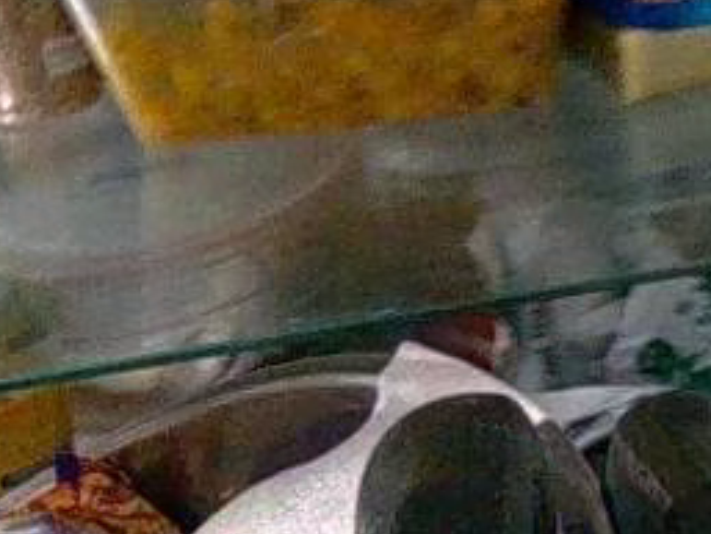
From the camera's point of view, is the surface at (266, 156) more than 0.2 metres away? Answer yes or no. yes
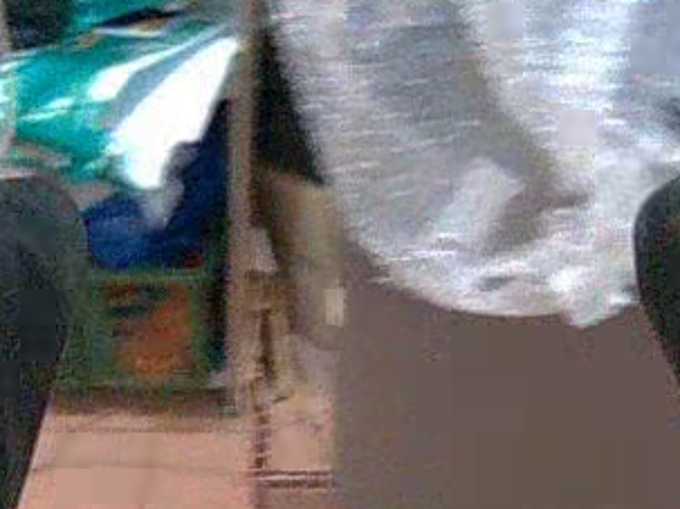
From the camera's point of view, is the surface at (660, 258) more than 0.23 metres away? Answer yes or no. no
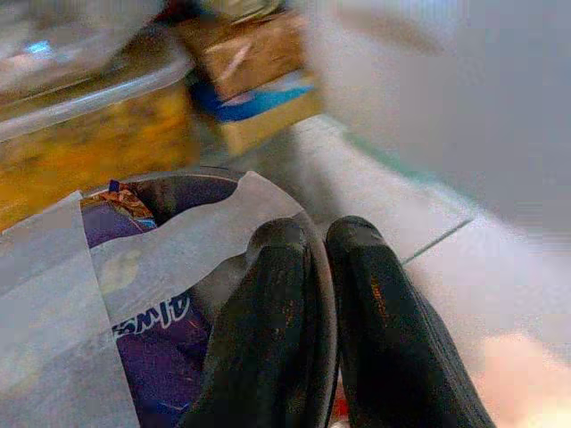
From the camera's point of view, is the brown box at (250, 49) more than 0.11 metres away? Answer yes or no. yes
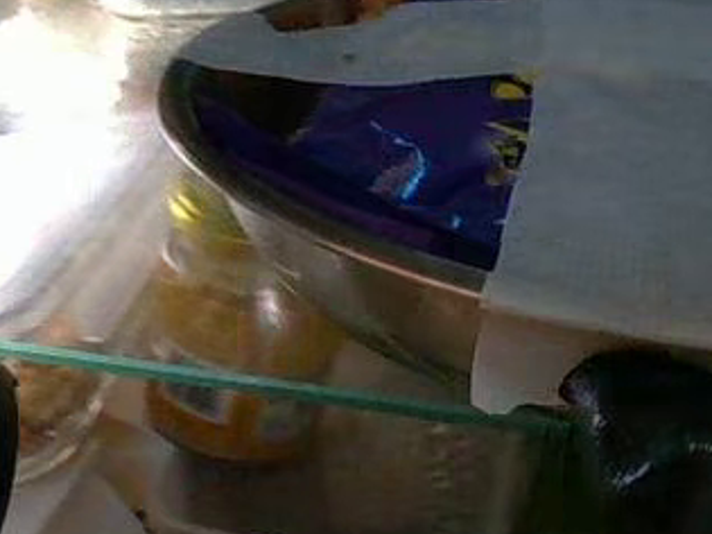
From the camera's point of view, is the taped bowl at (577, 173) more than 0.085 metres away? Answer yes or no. yes
